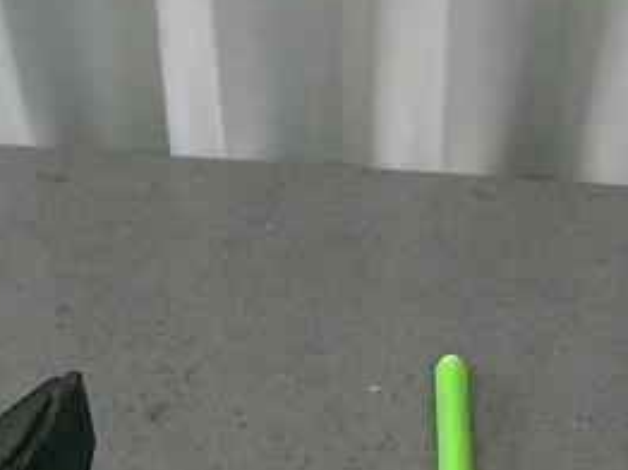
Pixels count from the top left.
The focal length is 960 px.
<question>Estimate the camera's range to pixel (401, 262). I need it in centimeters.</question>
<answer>57.4</answer>
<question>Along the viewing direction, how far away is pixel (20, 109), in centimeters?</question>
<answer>67.6</answer>
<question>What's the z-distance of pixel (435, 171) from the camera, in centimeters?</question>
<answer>66.7</answer>
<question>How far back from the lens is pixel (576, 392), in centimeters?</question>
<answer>47.6</answer>
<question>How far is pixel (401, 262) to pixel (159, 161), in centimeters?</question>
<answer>20.5</answer>
